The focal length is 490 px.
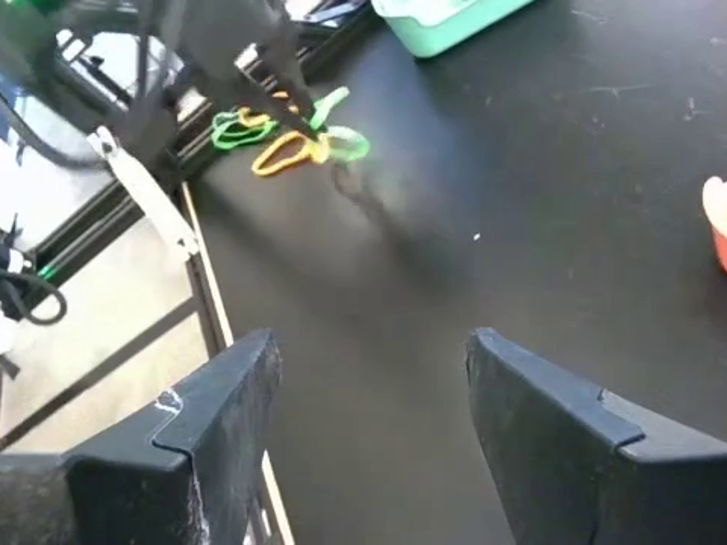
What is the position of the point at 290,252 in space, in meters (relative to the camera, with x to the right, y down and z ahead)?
(-0.064, -0.018, 0.420)

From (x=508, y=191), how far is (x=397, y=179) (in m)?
0.09

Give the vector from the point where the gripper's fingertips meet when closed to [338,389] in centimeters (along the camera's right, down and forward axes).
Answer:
(-2.1, 6.4, 23.3)

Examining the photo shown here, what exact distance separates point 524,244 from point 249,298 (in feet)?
0.75

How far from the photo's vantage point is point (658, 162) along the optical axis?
1.013 feet

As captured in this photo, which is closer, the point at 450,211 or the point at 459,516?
the point at 459,516

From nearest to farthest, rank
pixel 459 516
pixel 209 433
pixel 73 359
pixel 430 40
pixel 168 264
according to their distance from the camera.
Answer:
pixel 209 433 < pixel 459 516 < pixel 430 40 < pixel 168 264 < pixel 73 359

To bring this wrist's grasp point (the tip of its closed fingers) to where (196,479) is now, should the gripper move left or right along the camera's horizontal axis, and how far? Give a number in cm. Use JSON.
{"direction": "left", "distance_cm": 2.3}

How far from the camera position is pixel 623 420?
0.07 meters

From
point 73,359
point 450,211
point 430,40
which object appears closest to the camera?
point 450,211

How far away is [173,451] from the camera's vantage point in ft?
0.18

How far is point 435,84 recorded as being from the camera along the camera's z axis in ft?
1.40

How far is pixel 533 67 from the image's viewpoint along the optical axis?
1.261 feet

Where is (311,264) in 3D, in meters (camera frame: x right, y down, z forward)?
(-0.044, -0.007, 0.403)

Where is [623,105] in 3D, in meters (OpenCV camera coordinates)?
(0.172, -0.111, 0.336)

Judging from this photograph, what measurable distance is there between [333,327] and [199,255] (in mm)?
191

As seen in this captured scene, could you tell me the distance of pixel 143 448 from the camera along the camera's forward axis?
5.6 cm

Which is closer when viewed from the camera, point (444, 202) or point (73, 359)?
point (444, 202)

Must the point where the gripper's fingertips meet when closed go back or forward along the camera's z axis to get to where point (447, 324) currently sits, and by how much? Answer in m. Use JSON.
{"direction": "forward", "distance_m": 0.217}

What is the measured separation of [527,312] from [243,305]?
9.22 inches

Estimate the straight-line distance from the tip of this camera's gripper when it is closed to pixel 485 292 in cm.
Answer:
22.7

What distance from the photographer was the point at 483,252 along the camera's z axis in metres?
0.34

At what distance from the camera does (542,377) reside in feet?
0.26

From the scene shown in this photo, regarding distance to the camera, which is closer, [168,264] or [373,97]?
[373,97]

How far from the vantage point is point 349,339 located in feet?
1.17

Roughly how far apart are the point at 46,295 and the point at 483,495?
0.55 m

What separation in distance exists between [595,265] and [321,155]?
25.4 cm
